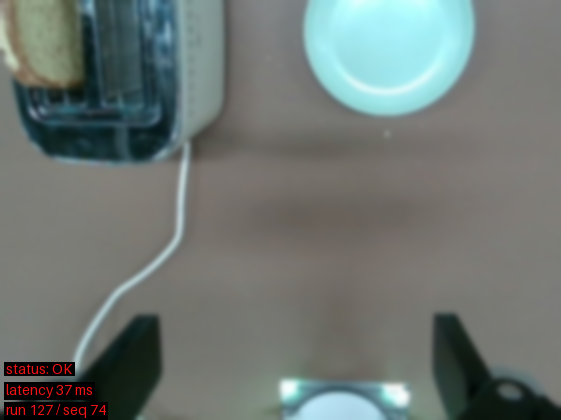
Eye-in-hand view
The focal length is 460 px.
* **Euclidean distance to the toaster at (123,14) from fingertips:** 36.7 centimetres.
